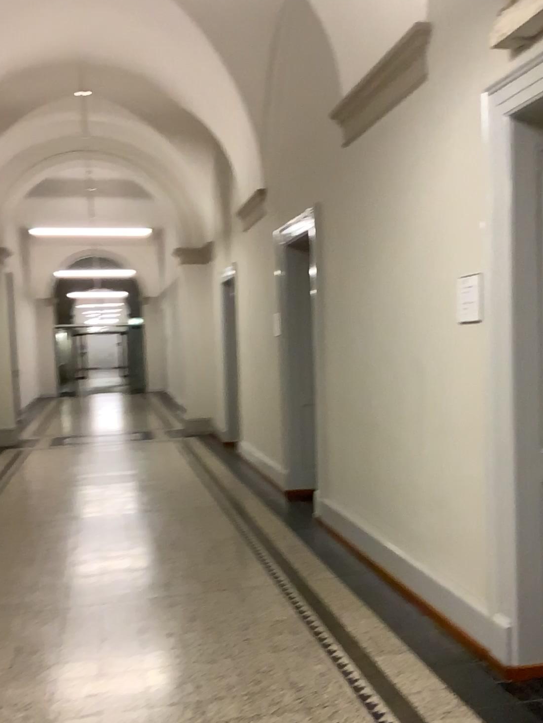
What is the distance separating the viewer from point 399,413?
425cm

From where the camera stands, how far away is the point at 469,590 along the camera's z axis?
3.66 metres

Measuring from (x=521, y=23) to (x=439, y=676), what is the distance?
104 inches

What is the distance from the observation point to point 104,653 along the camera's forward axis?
3.72 metres

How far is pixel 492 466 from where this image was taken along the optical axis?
3.30m

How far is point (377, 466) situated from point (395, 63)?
7.11 feet

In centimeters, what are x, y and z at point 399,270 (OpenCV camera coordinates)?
(68, -49, 419)

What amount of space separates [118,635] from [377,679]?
1.40m

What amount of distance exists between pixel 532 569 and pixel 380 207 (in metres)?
2.12

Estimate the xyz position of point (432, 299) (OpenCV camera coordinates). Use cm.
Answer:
(81, -31, 395)

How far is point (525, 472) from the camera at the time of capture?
3259mm

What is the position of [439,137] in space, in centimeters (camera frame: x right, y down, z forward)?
(86, -114, 402)

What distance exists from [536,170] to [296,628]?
248 cm

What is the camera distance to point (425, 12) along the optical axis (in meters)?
4.27

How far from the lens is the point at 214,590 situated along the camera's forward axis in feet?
15.1

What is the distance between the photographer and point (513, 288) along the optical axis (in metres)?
3.22

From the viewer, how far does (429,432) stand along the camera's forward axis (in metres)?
4.03

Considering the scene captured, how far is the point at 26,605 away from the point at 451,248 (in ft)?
10.1
